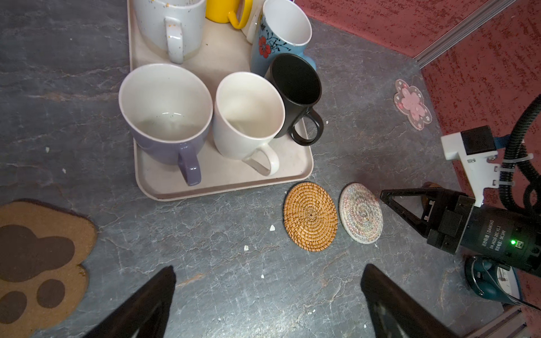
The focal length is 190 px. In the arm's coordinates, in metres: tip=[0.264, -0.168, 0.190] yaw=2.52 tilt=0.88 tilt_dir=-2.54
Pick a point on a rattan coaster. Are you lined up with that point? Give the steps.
Rattan coaster: at (310, 217)
Where the gripper would land, going straight down: (214, 254)
Gap right in the image ~ 0.153 m
Gap up in the image ~ 0.049 m
Image right, in the arm's axes = (cos(yaw), sin(yaw)) = (cos(2.52), sin(2.52)) = (-0.813, 0.582)
Image up, in the arm's axes = (-sin(yaw), cos(yaw)) = (-0.582, -0.813)
Move = gap right * image right + gap up * image up = 0.153 * (-0.813, 0.582) + 0.049 * (-0.582, -0.813) = (-0.153, 0.049) m
Target = tip + move = (0.264, -0.168) + (-0.153, 0.049) = (0.111, -0.119) m
Length of the move = sqrt((-0.153)**2 + 0.049**2) = 0.161 m
Lined up (within 0.02 m)? 0.161 >= 0.02, so no
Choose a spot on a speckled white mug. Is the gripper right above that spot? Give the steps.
Speckled white mug: at (170, 22)
Where the gripper would land, going straight down: (214, 254)
Gap right in the image ~ -0.084 m
Gap up in the image ~ 0.243 m
Image right, in the arm's axes = (cos(yaw), sin(yaw)) = (cos(2.52), sin(2.52)) = (-0.813, 0.582)
Image up, in the arm's axes = (-sin(yaw), cos(yaw)) = (-0.582, -0.813)
Move = gap right * image right + gap up * image up = -0.084 * (-0.813, 0.582) + 0.243 * (-0.582, -0.813) = (-0.073, -0.246) m
Target = tip + move = (0.264, -0.168) + (-0.073, -0.246) = (0.191, -0.414) m
Length of the move = sqrt((-0.073)**2 + (-0.246)**2) = 0.257 m
Lined up (within 0.02 m)? 0.257 >= 0.02, so no
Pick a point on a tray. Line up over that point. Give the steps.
Tray: at (222, 57)
Where the gripper would land, going straight down: (214, 254)
Gap right in the image ~ -0.014 m (measured in the arm's xy plane; from this camera angle, the point appears right of the landing spot)
Gap up in the image ~ 0.308 m
Image right, in the arm's axes = (cos(yaw), sin(yaw)) = (cos(2.52), sin(2.52)) = (-0.813, 0.582)
Image up, in the arm's axes = (-sin(yaw), cos(yaw)) = (-0.582, -0.813)
Move = gap right * image right + gap up * image up = -0.014 * (-0.813, 0.582) + 0.308 * (-0.582, -0.813) = (-0.168, -0.259) m
Target = tip + move = (0.264, -0.168) + (-0.168, -0.259) = (0.096, -0.427) m
Length of the move = sqrt((-0.168)**2 + (-0.259)**2) = 0.309 m
Lined up before moving (within 0.02 m)? 0.309 >= 0.02, so no
